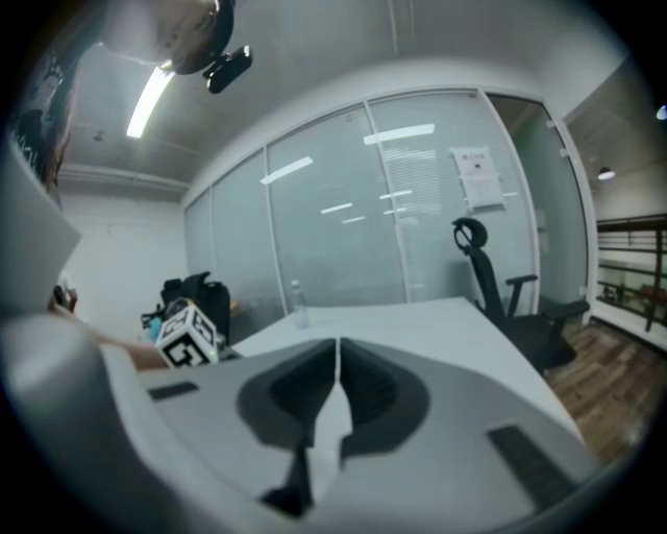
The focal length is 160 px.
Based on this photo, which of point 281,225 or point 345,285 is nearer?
point 345,285

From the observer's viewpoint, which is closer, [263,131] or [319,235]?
[319,235]

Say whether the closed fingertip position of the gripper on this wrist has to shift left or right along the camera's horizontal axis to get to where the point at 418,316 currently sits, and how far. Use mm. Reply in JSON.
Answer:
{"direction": "right", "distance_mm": 361}

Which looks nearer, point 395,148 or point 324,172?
point 395,148

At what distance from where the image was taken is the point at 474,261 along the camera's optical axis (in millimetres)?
692

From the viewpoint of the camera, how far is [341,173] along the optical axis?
3.716ft

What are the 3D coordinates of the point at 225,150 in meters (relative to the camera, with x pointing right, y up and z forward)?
(-1.532, 1.541, 1.585)

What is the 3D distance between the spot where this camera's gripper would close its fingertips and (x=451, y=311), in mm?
709

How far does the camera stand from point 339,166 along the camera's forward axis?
1.13 metres

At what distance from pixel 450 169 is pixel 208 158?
10.083ft

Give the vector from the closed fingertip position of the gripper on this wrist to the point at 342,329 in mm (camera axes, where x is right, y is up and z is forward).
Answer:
(27, -236, 547)

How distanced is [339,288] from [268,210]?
3.271 feet

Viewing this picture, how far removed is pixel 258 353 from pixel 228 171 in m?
2.12

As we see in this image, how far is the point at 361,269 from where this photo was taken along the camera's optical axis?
3.788 feet

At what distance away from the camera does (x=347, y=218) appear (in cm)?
115.1

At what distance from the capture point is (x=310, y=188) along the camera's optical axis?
123.1 centimetres

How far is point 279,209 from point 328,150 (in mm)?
672

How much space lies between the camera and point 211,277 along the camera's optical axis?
184.0 cm

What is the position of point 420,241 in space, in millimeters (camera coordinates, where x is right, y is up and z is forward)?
(570, 151, 996)

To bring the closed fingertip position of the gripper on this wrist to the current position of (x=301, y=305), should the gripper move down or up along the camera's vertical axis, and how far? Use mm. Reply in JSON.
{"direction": "down", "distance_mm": 143}

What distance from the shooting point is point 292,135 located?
124.4 cm

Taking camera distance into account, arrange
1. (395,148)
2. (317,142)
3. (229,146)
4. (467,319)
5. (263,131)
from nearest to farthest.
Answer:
(467,319) → (395,148) → (317,142) → (263,131) → (229,146)

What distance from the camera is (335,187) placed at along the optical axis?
3.805 ft

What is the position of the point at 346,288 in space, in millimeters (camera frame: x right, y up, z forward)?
(69, -196, 1206)

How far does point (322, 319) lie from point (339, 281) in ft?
1.53

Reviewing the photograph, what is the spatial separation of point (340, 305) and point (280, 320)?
525mm

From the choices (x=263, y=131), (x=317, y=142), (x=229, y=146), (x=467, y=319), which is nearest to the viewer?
(x=467, y=319)
